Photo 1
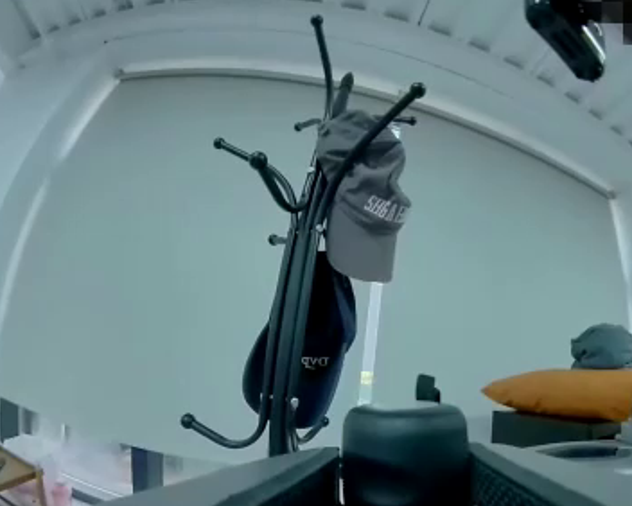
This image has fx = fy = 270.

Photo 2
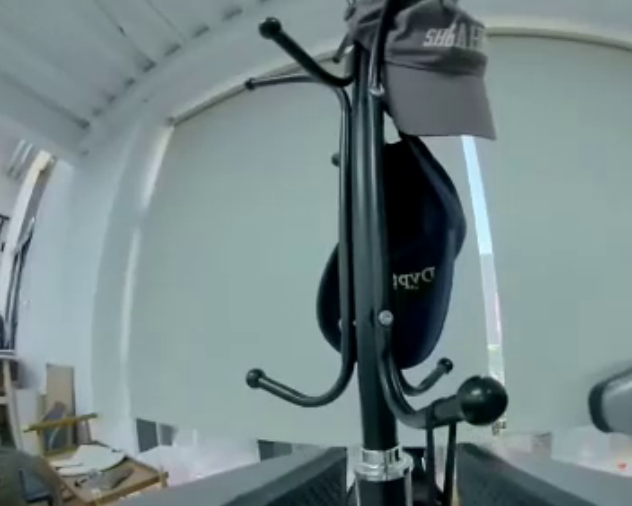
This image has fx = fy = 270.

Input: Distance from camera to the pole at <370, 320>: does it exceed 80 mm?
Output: Yes
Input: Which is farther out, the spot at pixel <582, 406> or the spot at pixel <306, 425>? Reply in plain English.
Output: Comparing the spot at pixel <306, 425> and the spot at pixel <582, 406>, the more distant object is the spot at pixel <306, 425>.
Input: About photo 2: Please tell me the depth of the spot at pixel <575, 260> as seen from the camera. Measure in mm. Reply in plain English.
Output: The camera sees the spot at pixel <575, 260> at a depth of 598 mm.
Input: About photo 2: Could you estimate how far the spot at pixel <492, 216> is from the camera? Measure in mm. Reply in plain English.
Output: The distance from the camera to the spot at pixel <492, 216> comes out to 770 mm.
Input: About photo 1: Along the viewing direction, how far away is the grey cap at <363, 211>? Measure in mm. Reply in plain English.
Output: The grey cap at <363, 211> has a depth from the camera of 394 mm.
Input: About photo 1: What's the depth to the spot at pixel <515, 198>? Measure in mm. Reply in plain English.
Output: The spot at pixel <515, 198> appears at a camera distance of 1246 mm.
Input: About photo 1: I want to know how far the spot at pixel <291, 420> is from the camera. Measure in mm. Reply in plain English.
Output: The z-distance from the camera to the spot at pixel <291, 420> is 305 mm.
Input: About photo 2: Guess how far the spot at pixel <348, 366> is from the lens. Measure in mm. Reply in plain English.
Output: In camera coordinates, the spot at pixel <348, 366> has a depth of 214 mm.
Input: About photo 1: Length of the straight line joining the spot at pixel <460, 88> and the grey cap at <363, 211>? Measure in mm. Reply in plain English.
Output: Straight-line distance, the spot at pixel <460, 88> to the grey cap at <363, 211>: 1470 mm.
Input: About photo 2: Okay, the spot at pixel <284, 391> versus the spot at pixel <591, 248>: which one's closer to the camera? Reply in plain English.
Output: Checking the spot at pixel <284, 391> against the spot at pixel <591, 248>, the one with less depth is the spot at pixel <284, 391>.
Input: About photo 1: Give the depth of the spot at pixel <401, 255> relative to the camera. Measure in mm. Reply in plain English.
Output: From where the picture was taken, the spot at pixel <401, 255> is about 1087 mm away.
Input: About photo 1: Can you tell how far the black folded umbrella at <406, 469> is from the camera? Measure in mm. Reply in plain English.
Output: The black folded umbrella at <406, 469> appears at a camera distance of 70 mm.
